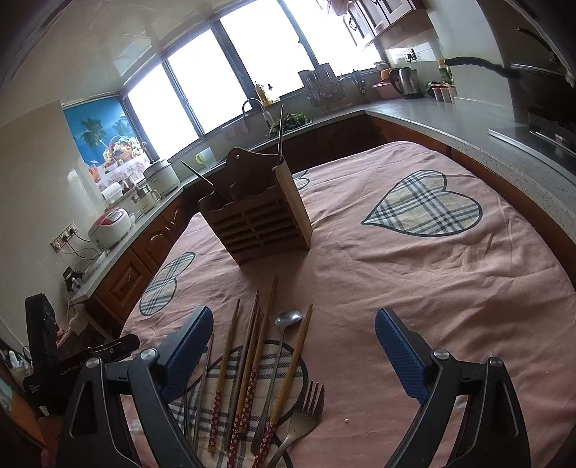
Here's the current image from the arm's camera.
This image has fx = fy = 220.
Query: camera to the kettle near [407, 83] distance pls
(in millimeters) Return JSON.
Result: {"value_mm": 967}
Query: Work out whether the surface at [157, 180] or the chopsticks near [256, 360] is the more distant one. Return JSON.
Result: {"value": "surface at [157, 180]"}
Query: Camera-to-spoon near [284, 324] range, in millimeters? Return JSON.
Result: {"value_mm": 248}
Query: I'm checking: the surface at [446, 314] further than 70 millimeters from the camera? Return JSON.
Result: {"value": true}
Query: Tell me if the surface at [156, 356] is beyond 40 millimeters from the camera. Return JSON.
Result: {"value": true}
